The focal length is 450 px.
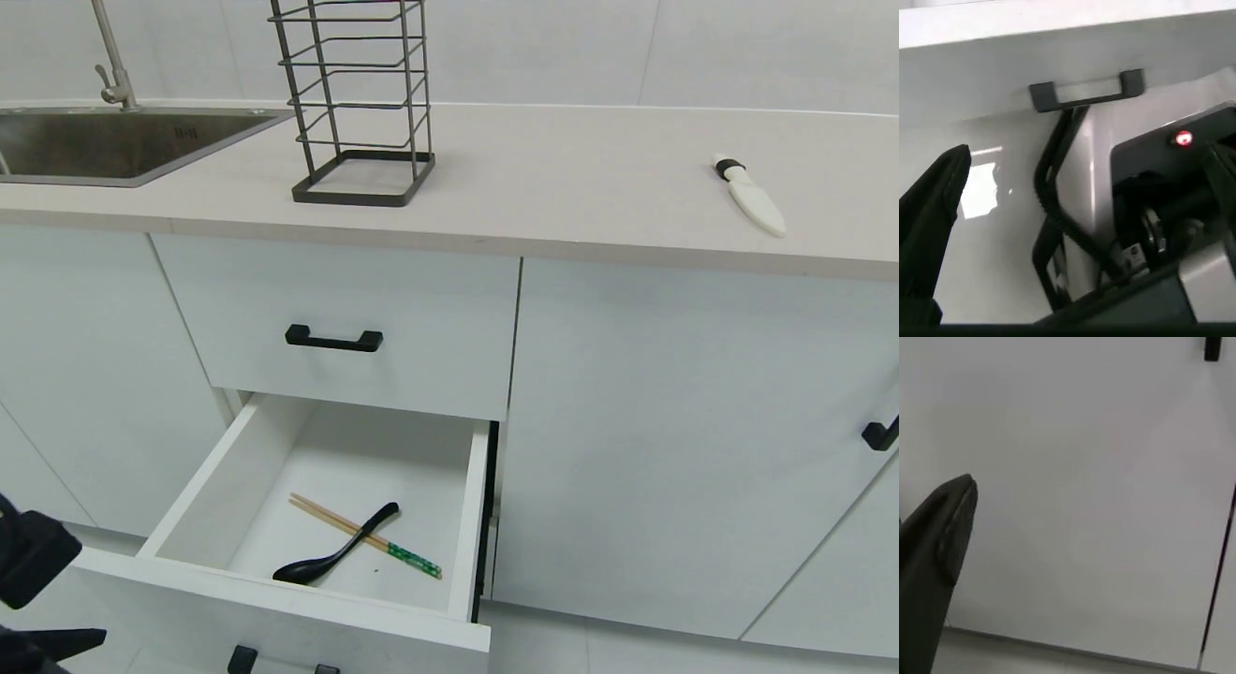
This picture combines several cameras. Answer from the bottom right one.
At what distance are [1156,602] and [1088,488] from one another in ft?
0.665

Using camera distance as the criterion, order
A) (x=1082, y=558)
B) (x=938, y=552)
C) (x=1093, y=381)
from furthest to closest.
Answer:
1. (x=1082, y=558)
2. (x=1093, y=381)
3. (x=938, y=552)

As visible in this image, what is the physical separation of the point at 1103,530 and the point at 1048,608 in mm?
197

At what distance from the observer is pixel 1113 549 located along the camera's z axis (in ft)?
1.721

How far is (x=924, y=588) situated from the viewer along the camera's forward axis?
0.315 feet

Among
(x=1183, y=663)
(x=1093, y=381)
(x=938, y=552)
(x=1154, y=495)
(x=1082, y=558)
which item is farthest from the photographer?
(x=1183, y=663)

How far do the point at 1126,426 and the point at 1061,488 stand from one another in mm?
109

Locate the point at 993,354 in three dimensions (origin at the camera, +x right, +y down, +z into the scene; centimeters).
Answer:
(-6.2, -12.8, 38.8)

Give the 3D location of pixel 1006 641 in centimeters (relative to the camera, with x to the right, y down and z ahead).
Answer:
(-10.6, 23.9, 80.8)

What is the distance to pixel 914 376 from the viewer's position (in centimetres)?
42.7

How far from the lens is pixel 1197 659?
652 mm

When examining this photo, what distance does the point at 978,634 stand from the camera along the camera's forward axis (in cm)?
82.2

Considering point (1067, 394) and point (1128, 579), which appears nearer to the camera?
point (1067, 394)

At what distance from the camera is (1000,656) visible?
79.2cm

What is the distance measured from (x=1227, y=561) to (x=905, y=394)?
0.376 m

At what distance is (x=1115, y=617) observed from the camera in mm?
624

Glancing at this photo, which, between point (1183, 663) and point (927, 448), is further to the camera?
point (1183, 663)

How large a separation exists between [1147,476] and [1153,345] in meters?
0.134

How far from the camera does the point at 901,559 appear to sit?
0.315 ft

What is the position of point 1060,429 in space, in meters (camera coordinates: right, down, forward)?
(-0.006, -0.071, 0.424)

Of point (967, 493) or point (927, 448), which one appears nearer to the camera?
point (967, 493)

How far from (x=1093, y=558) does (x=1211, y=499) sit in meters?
0.170

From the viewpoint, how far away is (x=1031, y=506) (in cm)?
50.9
